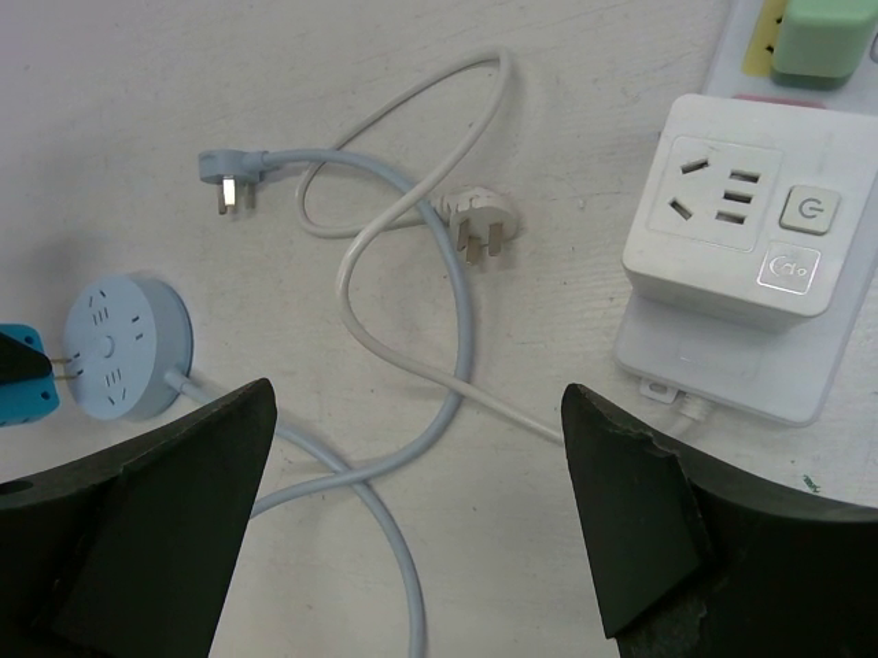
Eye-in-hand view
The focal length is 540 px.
If this photo were rotated a quarter turn clockwise, would the green adapter end up above or below the white plug?
below
Leaving out the nearer of the white plug and the green adapter to the camera, is the green adapter the one left?
no
Which side border of the image, right or left, has less space between it and the green adapter?
right
